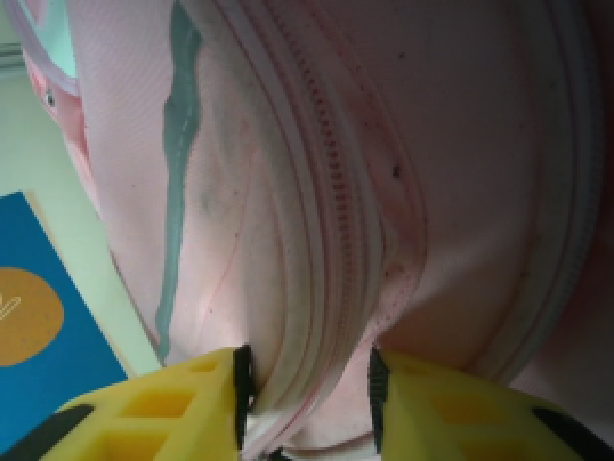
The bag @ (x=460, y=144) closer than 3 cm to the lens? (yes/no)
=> No.
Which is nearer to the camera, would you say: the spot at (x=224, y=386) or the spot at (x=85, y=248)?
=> spot at (x=224, y=386)
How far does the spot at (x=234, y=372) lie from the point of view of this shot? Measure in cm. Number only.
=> 8.0
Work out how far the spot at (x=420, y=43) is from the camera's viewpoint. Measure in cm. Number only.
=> 6.3
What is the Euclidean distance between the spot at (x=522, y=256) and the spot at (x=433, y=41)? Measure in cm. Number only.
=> 4.2
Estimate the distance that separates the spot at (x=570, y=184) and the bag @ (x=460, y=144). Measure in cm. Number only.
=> 1.8
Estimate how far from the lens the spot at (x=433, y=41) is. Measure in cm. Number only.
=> 6.2
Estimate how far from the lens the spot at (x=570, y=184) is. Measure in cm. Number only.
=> 6.1
